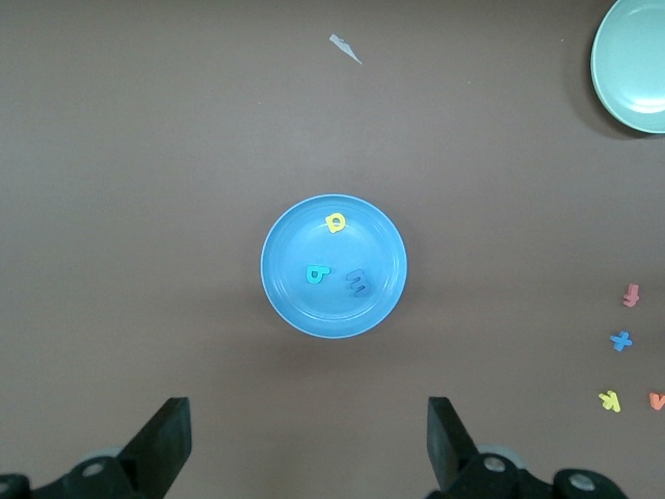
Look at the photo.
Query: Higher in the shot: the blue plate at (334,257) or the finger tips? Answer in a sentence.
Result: In the shot, the blue plate at (334,257) appears higher than the finger tips.
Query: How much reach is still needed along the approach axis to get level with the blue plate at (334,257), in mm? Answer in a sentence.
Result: For the fingertips to be even with the blue plate at (334,257), the arm must advance 402 millimetres.
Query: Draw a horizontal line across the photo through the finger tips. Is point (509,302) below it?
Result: No.
